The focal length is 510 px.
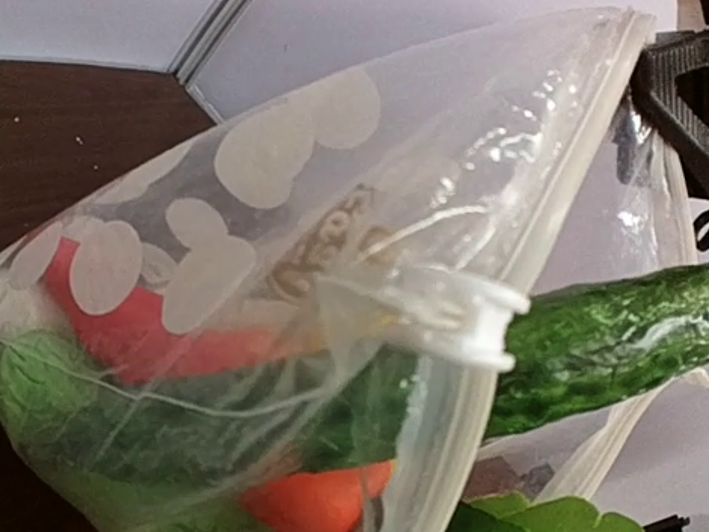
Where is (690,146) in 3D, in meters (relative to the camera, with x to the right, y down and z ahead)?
(0.105, -0.040, 0.134)

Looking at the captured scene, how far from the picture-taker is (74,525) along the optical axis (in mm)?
191

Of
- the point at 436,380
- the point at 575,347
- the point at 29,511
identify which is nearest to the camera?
the point at 436,380

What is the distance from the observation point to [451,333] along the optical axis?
6.8 centimetres

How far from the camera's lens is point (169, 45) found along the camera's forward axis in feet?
1.939

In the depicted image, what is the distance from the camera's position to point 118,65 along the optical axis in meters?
0.540

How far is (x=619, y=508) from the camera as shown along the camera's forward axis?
1.774 feet

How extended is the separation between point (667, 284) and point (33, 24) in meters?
0.557

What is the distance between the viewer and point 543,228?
0.078m

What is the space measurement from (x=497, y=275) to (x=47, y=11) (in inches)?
21.15

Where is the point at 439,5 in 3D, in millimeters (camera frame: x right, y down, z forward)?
(96, -295, 517)

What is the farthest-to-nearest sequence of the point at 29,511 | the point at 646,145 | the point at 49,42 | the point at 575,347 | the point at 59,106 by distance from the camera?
the point at 49,42 → the point at 59,106 → the point at 29,511 → the point at 646,145 → the point at 575,347

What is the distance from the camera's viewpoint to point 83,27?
461 mm

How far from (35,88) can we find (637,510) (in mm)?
827

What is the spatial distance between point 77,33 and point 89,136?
6.74 inches

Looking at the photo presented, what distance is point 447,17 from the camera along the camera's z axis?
0.517 m

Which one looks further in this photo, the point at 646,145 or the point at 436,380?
the point at 646,145

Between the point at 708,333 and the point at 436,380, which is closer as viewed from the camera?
the point at 436,380

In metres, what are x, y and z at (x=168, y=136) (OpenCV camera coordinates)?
(-0.189, -0.136, 0.487)

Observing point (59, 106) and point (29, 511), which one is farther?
point (59, 106)

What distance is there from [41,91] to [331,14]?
0.340 metres

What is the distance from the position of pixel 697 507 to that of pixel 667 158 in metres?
0.604

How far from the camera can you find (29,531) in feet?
0.567
